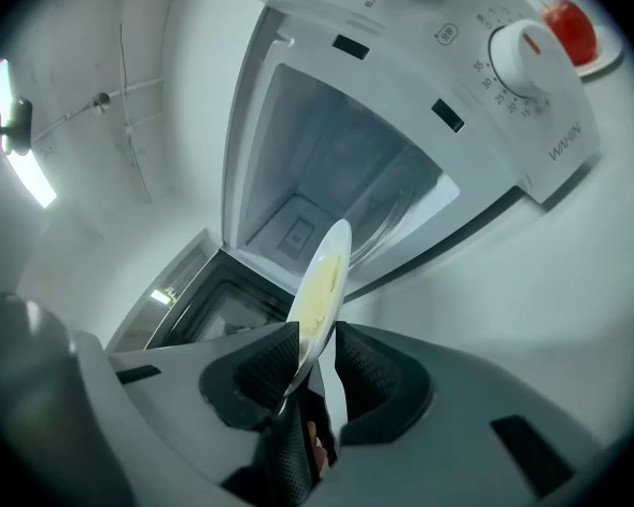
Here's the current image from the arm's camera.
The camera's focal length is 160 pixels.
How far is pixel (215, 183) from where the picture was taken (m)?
~1.589 meters

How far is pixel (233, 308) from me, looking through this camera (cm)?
~26.3 centimeters

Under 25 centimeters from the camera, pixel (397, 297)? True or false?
true

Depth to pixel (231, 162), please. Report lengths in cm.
~15.0 centimeters

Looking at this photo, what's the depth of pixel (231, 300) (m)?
~0.267 meters

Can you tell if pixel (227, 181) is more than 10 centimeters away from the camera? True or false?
true

